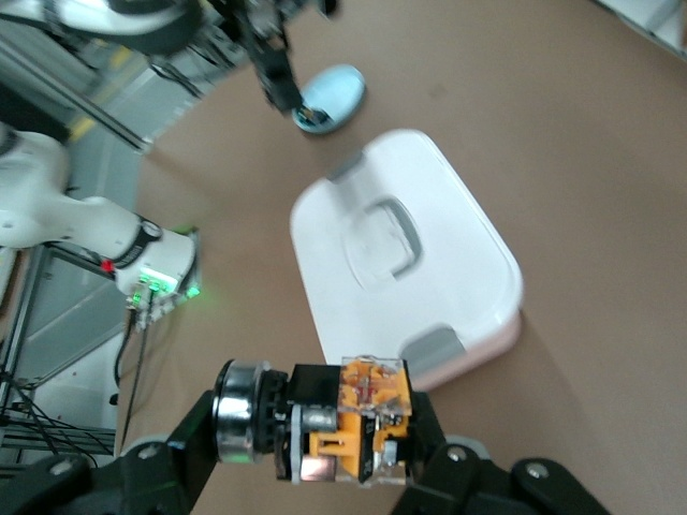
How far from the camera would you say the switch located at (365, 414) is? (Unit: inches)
Roughly 5.2 in from the viewpoint.
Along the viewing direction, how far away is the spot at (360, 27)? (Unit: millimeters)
I'd estimate 1054 mm.
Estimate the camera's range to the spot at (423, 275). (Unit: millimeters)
It's 466 mm away.
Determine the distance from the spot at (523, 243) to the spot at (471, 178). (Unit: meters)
About 0.150 m apart.
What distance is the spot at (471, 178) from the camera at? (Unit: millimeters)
That's 675 mm.
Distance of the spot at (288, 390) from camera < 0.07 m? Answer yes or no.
No.
